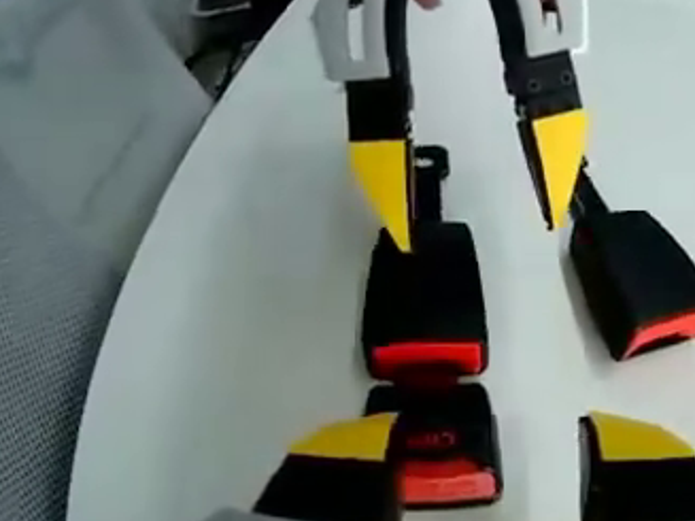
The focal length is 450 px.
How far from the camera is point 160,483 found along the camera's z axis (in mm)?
174

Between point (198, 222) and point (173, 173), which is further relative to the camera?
point (173, 173)

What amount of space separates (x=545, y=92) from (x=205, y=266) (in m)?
0.20

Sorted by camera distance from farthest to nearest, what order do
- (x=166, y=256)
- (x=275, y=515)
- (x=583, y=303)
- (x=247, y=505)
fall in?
1. (x=166, y=256)
2. (x=583, y=303)
3. (x=247, y=505)
4. (x=275, y=515)

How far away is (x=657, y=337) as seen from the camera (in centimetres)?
15.2

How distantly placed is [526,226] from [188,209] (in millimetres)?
211

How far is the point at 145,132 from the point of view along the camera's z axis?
307 mm

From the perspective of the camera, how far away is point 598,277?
17.5 cm

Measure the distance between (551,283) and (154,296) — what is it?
8.47 inches

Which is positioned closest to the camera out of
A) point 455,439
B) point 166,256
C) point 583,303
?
point 455,439

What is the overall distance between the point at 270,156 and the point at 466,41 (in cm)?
22.3

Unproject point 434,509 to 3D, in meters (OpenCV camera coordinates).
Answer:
(0.027, 0.094, 0.148)

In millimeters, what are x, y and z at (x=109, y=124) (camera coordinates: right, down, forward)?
(-175, -87, 277)

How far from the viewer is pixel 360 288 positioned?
0.22 meters

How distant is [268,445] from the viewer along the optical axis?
17.9 cm

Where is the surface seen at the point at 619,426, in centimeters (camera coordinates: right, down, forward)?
(6.2, 4.2, 8.8)

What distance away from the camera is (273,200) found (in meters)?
0.27

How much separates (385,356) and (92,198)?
0.22 m

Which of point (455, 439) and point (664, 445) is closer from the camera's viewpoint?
point (664, 445)

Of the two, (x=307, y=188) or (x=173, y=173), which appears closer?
(x=307, y=188)

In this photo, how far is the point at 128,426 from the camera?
0.637 feet

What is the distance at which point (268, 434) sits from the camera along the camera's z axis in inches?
7.18

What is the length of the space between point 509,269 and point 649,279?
7.1 cm
